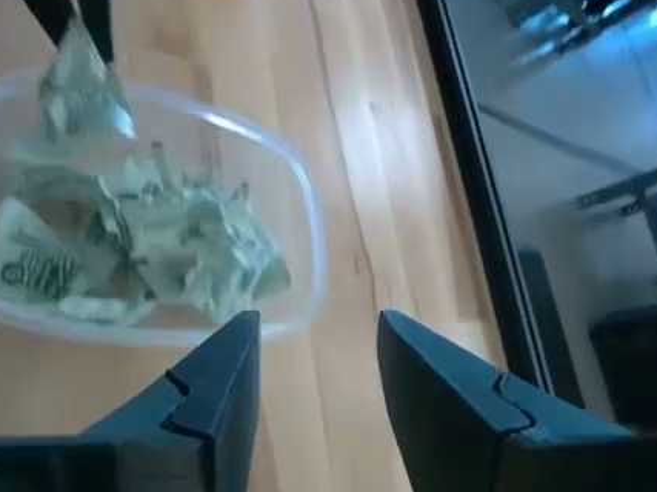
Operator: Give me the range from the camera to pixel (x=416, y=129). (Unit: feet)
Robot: 1.3 feet
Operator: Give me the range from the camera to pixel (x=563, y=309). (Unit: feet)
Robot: 7.2 feet
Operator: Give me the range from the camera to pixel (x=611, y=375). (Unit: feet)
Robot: 7.5 feet
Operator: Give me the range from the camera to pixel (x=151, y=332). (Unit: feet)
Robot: 0.5 feet
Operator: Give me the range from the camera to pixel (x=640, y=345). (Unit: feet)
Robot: 7.4 feet
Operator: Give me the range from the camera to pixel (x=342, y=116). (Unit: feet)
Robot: 1.1 feet
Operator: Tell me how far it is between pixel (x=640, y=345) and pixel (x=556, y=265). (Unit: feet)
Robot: 1.6 feet
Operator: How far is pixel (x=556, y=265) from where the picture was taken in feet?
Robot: 7.5 feet
